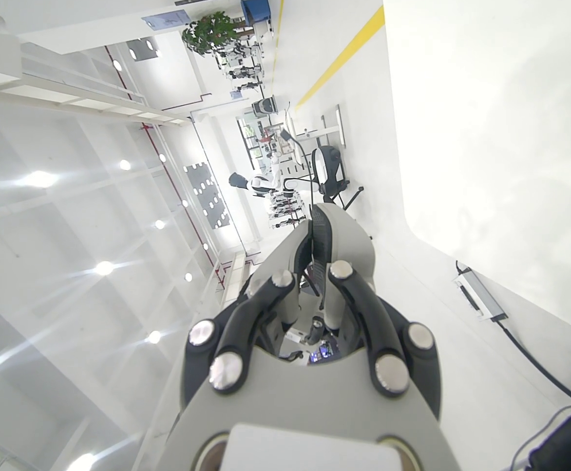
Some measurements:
farther from lens, the spot at pixel (67, 3) or the power strip at pixel (479, 291) = spot at pixel (67, 3)
farther from lens, the spot at pixel (334, 142) or the spot at pixel (519, 413) = spot at pixel (334, 142)
farther from lens, the spot at pixel (61, 107) or the spot at pixel (473, 427) = spot at pixel (61, 107)
farther from lens, the spot at pixel (486, 418) or the spot at pixel (519, 393) = spot at pixel (486, 418)
point-to-point distance the power strip at pixel (479, 291)–the spot at pixel (334, 142) (feet) = 7.7
straight-line distance the spot at pixel (519, 413) to the spot at pixel (473, 427) (feet) = 2.3
